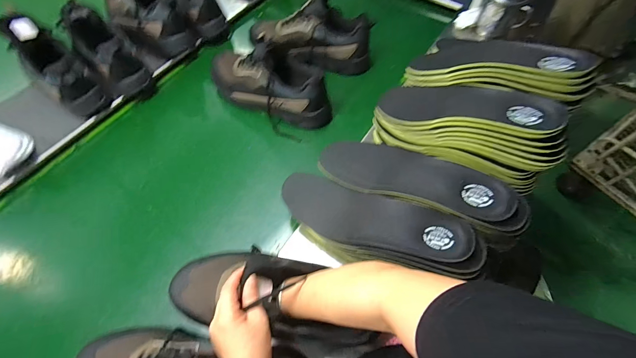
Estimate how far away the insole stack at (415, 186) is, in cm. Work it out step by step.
Endpoints: (323, 150), (530, 217)
Real size ≈ 37.7 cm
Apparent size = sqrt((530 - 323)^2 + (217 - 150)^2) = 218 px
Focal length ≈ 290 px
Distance from the camera = focal length * real size / apparent size = 290 * 37.7 / 218 = 50.2 cm
